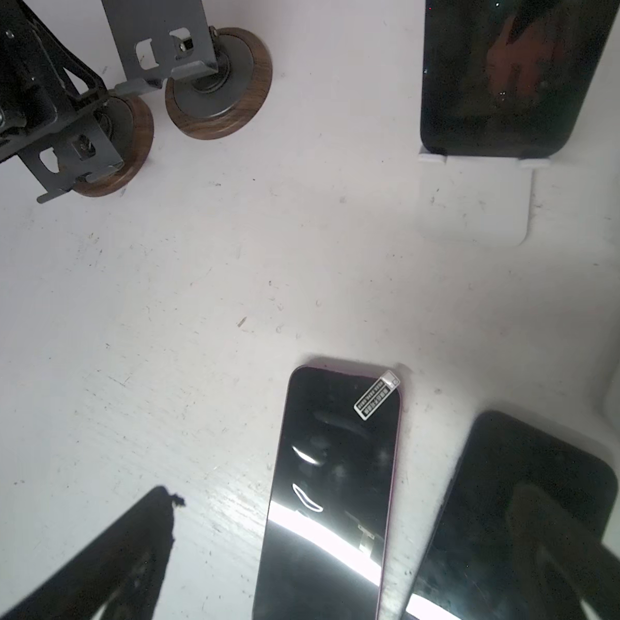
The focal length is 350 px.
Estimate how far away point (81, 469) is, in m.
0.251
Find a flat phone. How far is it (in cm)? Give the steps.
Pixel: (335, 430)
Endpoints: (271, 489), (389, 504)
Size in pixels = sqrt((389 - 271)^2 + (504 - 489)^2) = 119 px
Real size: about 7.2 cm
Depth = focal length * real size / size in pixels = 350 * 7.2 / 119 = 21.2 cm
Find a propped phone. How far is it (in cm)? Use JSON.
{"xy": [495, 80], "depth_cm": 15.6}
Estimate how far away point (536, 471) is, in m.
0.182
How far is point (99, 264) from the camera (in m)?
0.282
